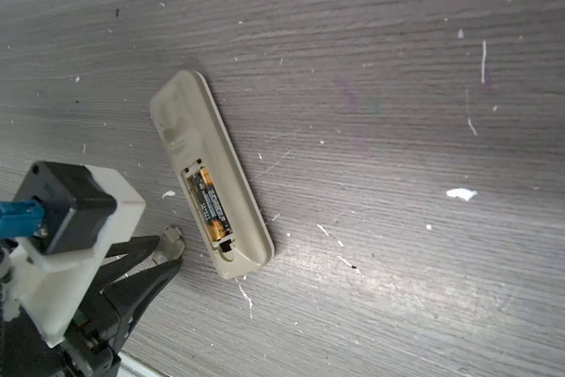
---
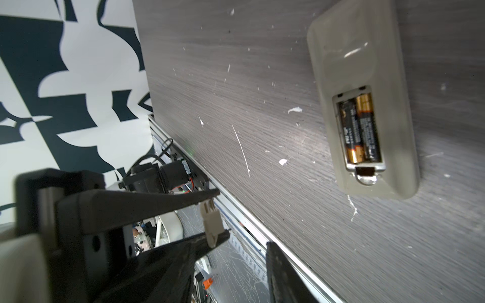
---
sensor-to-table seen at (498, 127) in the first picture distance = 15 centimeters
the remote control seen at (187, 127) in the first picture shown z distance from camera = 21 centimeters
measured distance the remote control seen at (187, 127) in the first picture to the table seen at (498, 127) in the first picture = 18 centimeters
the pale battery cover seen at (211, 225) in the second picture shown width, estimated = 1 centimeter
